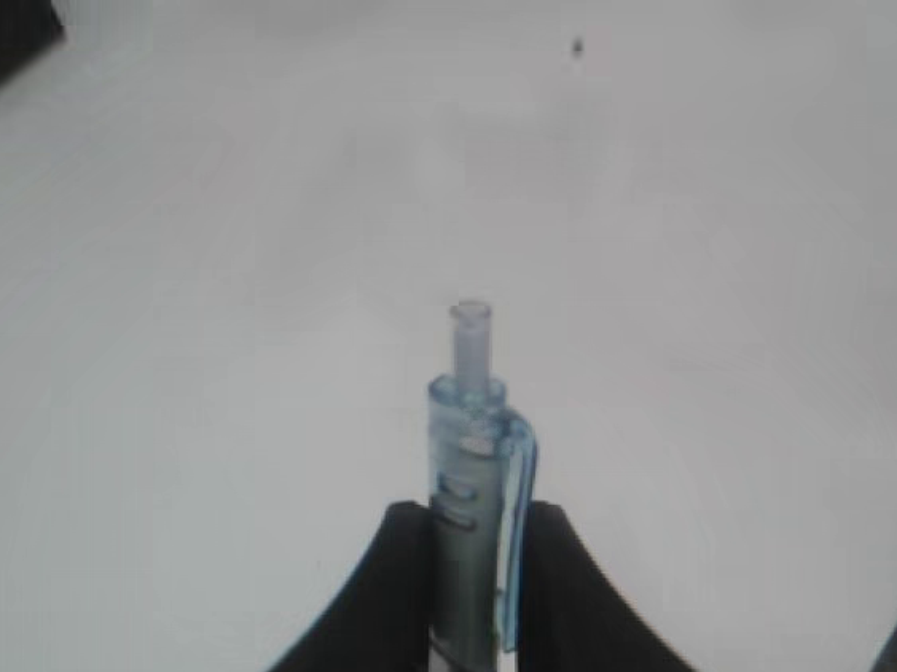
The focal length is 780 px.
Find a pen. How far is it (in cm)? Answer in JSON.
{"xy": [481, 441], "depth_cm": 10.4}
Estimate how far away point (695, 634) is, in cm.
27.5
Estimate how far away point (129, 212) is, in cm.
33.6
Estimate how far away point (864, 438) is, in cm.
31.0
